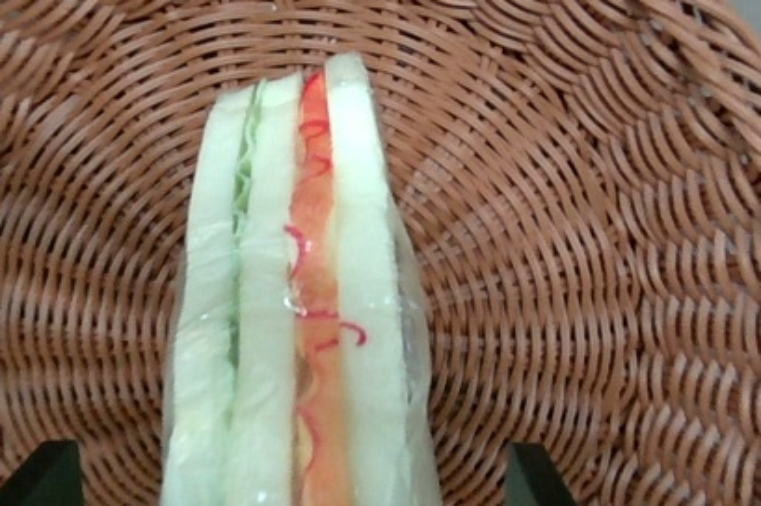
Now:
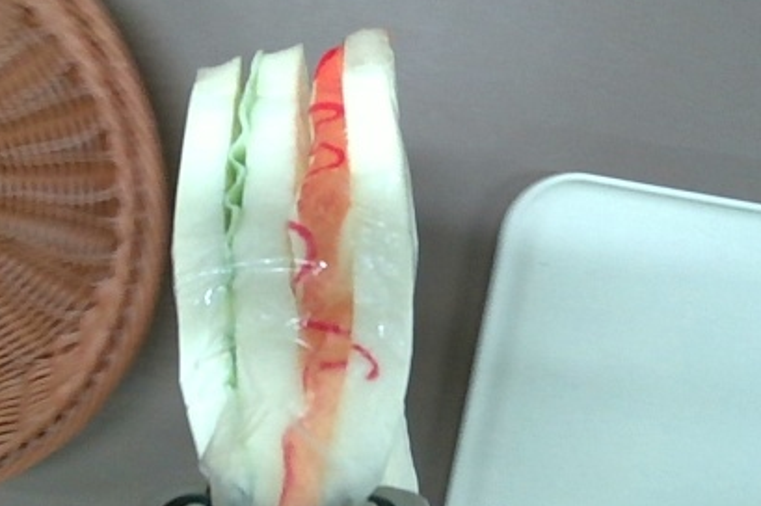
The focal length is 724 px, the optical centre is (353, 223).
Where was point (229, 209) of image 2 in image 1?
moved
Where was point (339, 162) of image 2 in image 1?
moved
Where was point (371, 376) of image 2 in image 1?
moved
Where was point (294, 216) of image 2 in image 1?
moved
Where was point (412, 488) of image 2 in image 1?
moved
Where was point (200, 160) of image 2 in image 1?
moved
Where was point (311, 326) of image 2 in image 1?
moved
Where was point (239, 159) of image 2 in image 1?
moved
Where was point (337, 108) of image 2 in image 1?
moved
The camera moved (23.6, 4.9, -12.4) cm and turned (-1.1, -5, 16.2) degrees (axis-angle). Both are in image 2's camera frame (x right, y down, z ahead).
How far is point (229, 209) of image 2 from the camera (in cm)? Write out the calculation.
In image 1: it moved, so can't triangulate
Depth ≈ 14.5 cm
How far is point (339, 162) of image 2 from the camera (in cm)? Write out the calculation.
In image 1: it moved, so can't triangulate
Depth ≈ 14.9 cm
